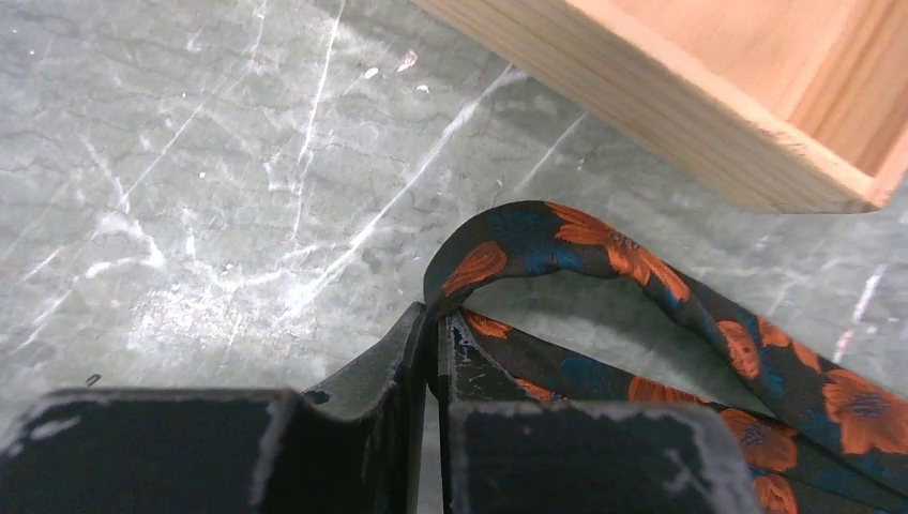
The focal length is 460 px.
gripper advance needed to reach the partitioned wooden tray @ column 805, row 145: 1.6 centimetres
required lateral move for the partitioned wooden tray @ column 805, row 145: Right
